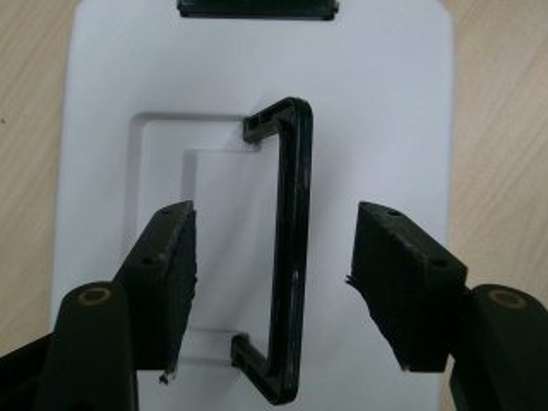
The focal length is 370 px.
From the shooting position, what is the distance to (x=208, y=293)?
6.46 inches

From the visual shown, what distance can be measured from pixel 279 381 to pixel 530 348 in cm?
8.3

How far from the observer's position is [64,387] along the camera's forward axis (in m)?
0.048

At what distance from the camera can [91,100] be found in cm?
16.2

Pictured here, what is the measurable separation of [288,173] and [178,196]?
0.064 metres

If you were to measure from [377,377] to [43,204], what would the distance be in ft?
0.605

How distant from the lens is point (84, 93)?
0.162m

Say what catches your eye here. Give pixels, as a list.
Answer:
- black latch [257,7]

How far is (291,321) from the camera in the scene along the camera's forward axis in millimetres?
122

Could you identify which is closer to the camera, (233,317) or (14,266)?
(233,317)

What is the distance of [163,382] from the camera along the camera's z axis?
162 millimetres

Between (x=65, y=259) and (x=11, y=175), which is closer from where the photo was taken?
(x=65, y=259)

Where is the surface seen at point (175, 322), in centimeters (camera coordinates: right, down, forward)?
(-2.1, 2.5, 7.9)

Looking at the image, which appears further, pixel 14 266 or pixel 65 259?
pixel 14 266

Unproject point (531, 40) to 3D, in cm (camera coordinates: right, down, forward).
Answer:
(12.6, -8.2, 19.3)

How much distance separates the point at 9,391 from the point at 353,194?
5.42 inches

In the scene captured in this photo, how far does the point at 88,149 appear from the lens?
0.162 meters

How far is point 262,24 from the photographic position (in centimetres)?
16.5
